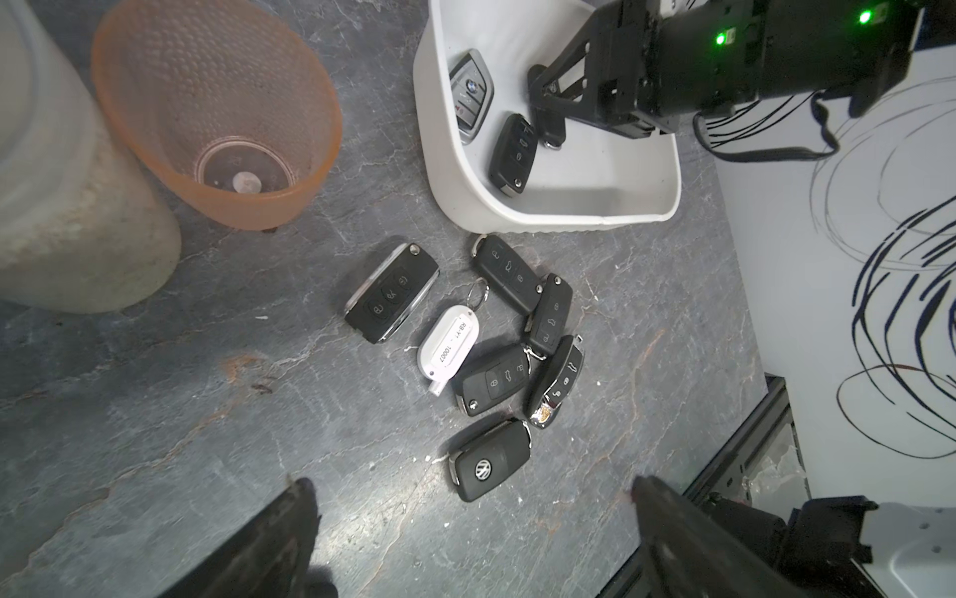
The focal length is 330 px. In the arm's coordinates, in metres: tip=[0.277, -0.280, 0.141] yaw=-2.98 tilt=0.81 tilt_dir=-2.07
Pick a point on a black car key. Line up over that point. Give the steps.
Black car key: pixel (493, 455)
Where the gripper would land: (356, 416)
Error right in the image ≈ 0.089 m
Error up in the image ≈ -0.031 m
Image right, in the arm's axes = (cos(yaw), sin(yaw)) = (cos(-2.98), sin(-2.98)) = (-0.987, -0.161)
Image up, in the arm's axes = (-sin(yaw), cos(yaw)) = (0.161, -0.987)
Move = error right × image right + error up × image up = 0.089 × (-0.987, -0.161) + (-0.031) × (0.161, -0.987) = (-0.093, 0.016) m
Target = tip + move = (0.277, -0.280) + (-0.093, 0.016) = (0.184, -0.264) m
Distance to move = √((-0.093)² + 0.016²) = 0.094 m
Lined up already (within 0.02 m)? 0.094 ≥ 0.02, so no
